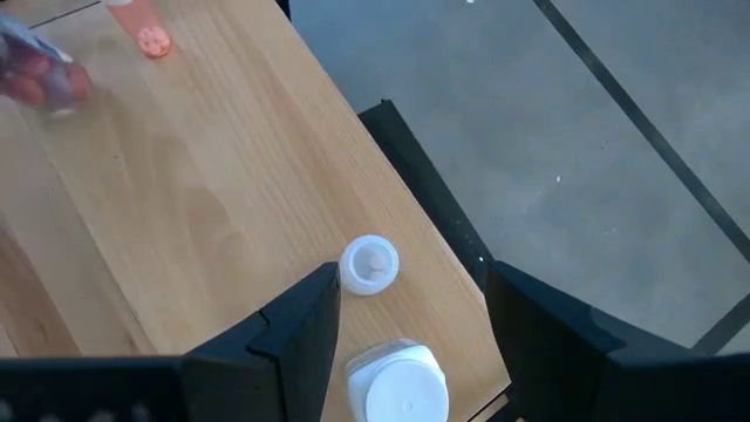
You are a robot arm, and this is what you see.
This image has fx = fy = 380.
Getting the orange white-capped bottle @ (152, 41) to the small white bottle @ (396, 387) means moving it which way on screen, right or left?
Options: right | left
right
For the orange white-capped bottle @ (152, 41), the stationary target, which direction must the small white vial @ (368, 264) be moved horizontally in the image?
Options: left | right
left
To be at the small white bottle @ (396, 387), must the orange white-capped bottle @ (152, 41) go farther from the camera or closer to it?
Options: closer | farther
closer
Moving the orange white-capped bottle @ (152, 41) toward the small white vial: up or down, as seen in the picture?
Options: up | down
down
